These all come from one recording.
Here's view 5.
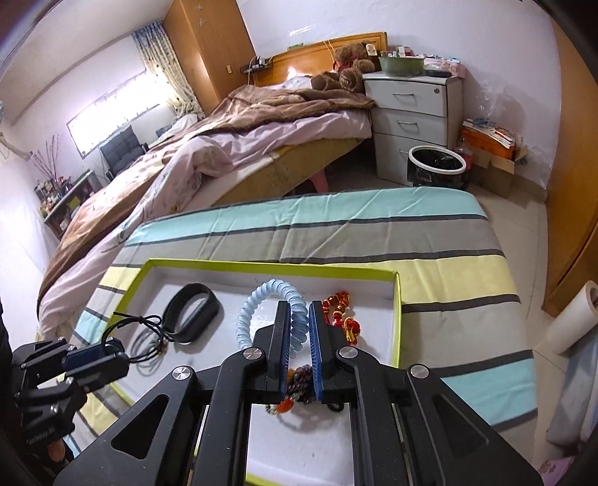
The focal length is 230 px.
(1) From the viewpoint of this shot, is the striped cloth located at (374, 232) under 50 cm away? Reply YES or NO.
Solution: YES.
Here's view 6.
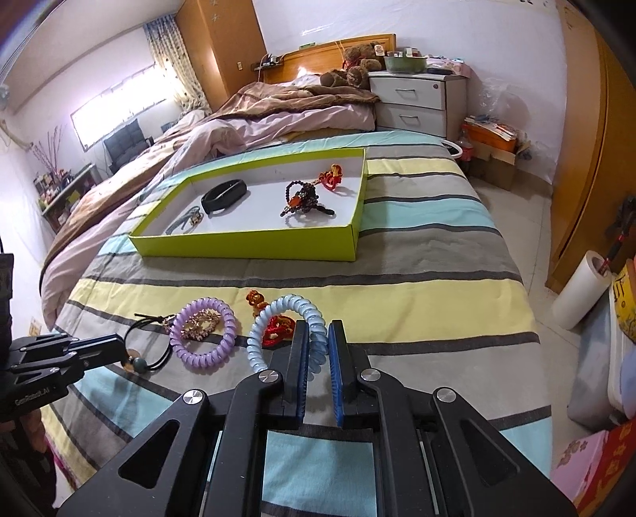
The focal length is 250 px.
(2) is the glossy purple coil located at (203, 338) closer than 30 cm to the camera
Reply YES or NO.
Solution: YES.
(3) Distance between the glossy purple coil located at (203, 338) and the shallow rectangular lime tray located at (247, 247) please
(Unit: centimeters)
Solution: 8.2 cm.
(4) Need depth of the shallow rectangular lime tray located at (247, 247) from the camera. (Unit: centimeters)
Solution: 19.8 cm.
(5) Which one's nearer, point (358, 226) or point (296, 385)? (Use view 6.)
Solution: Point (296, 385).
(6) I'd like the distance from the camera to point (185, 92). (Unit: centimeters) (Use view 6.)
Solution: 194.9 cm.
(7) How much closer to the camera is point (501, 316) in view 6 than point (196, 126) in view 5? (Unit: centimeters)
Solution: 153.7 cm.
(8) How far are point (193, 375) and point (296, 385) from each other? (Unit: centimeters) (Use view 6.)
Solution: 11.0 cm.
